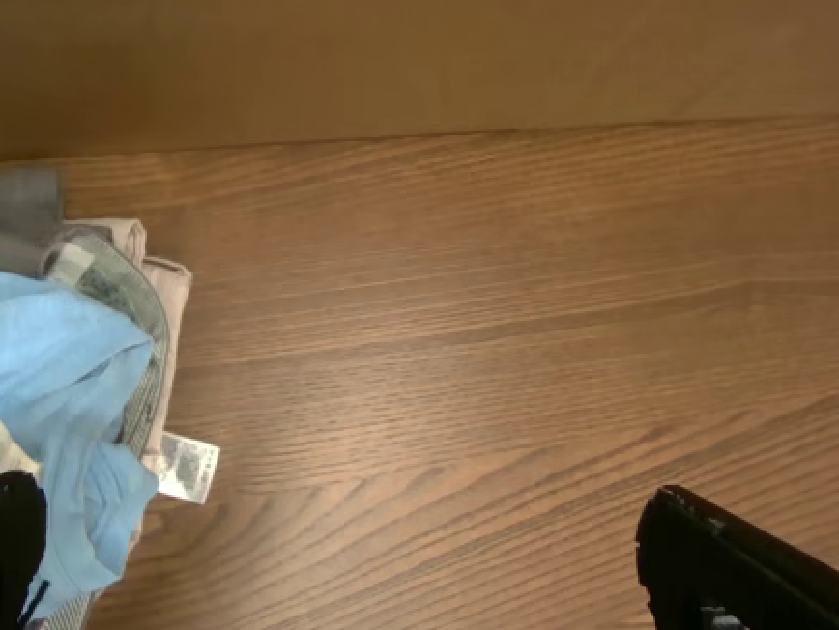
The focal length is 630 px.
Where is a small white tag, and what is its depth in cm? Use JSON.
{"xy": [186, 460], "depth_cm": 39.8}
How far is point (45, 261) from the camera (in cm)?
33.1
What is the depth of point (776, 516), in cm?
46.5
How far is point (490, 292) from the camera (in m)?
0.48
